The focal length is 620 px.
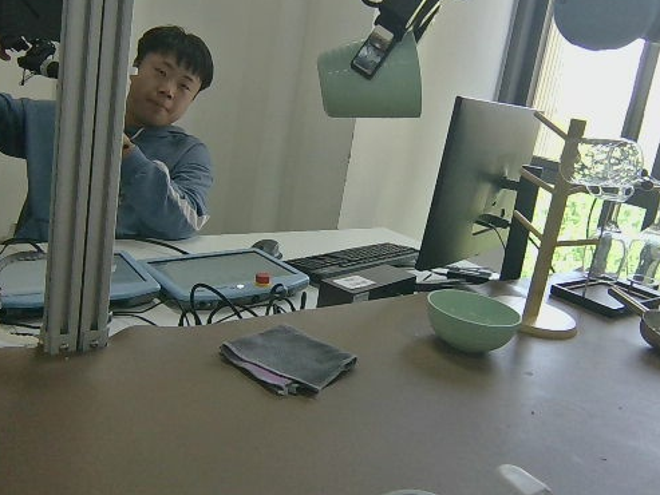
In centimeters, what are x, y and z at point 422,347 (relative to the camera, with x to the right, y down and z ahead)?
(12.8, 13.8, 87.3)

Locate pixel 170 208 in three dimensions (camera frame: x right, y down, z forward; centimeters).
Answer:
(-36.0, -8.9, 140.4)

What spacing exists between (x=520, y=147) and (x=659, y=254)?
13.64 inches

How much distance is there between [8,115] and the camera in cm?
129.1

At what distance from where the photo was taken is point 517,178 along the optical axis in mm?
1318

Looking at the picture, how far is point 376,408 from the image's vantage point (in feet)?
2.263

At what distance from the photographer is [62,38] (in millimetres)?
594

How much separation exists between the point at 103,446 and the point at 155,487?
72 millimetres

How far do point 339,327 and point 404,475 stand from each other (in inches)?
13.08

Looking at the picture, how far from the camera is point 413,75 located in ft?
1.720

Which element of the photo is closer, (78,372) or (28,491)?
(28,491)

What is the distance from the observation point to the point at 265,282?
1.194 metres

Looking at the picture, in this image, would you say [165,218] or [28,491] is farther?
[165,218]

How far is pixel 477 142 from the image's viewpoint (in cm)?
110.6

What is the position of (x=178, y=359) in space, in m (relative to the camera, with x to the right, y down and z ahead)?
(-0.174, 0.129, 0.723)

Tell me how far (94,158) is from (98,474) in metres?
0.310

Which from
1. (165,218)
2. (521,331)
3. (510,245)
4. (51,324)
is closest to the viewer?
(51,324)

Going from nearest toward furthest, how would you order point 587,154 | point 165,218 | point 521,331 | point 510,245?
point 587,154
point 521,331
point 510,245
point 165,218

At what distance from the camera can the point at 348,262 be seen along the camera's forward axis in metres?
1.432

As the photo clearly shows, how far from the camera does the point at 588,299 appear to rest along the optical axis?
1157 mm

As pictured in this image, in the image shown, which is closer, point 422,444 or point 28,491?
point 28,491

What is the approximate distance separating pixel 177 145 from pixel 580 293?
0.969 metres

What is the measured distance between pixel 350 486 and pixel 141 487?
17.5cm
